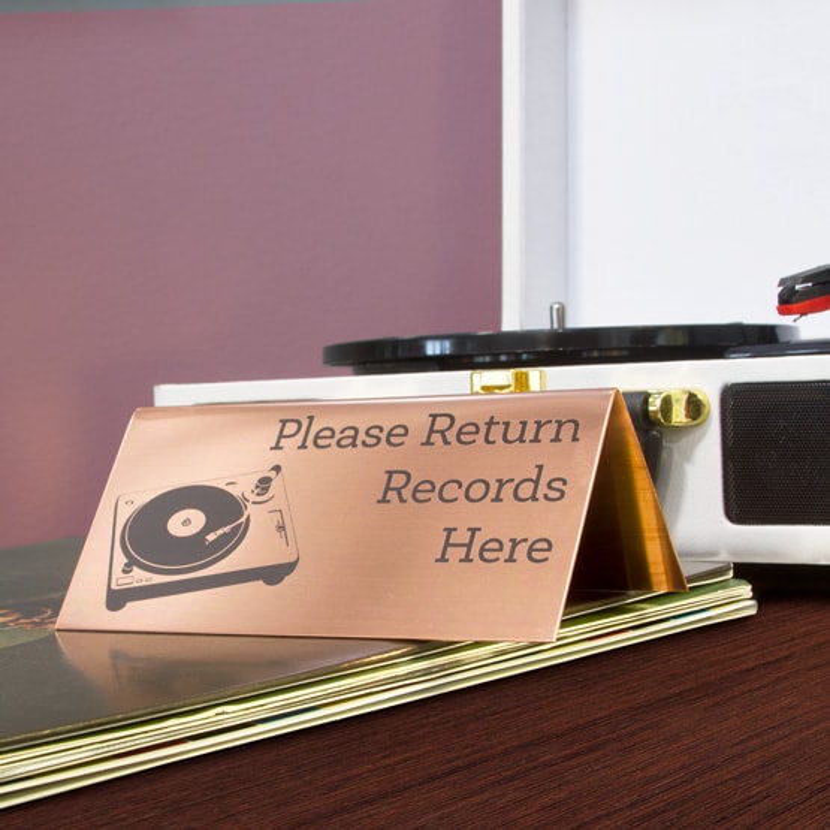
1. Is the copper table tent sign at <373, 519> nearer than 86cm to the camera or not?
yes
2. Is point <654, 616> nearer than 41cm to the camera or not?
no
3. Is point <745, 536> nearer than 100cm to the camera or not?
yes
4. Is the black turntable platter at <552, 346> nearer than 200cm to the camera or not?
yes
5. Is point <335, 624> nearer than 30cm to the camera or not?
no
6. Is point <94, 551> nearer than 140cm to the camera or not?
yes
